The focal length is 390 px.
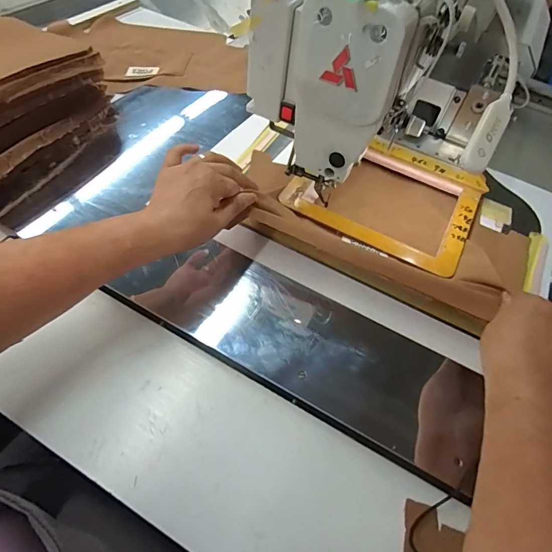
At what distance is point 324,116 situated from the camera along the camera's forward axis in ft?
1.302

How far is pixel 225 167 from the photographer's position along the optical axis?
0.410 m

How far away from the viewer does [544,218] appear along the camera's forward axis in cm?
56.5

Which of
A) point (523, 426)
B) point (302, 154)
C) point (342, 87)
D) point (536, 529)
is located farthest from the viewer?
point (302, 154)

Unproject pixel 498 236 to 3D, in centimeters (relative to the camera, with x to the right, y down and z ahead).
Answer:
(30.5, -5.4, 53.2)

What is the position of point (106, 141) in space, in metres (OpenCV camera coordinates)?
(-0.294, -0.233, 0.672)

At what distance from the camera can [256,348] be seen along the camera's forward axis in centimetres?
40.1

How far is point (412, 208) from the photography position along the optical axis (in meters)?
0.547

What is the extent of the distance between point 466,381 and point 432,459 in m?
0.101

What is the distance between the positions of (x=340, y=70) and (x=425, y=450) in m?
0.394

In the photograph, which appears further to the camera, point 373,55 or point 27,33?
point 27,33

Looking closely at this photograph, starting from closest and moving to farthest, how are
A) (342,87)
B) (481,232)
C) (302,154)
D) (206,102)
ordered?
(342,87)
(302,154)
(481,232)
(206,102)

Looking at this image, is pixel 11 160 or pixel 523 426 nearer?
pixel 523 426

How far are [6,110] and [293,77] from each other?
0.363 metres

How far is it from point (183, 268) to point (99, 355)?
0.591ft

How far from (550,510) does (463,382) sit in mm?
215

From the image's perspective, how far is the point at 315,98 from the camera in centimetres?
38.7

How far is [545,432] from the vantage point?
0.279 metres

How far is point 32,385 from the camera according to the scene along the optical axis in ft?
1.256

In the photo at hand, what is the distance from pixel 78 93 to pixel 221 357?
17.39 inches

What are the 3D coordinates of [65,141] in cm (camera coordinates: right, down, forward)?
(-30.2, -19.3, 55.6)

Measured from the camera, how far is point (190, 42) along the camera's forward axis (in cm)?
84.1

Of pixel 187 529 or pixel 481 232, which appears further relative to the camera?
pixel 481 232
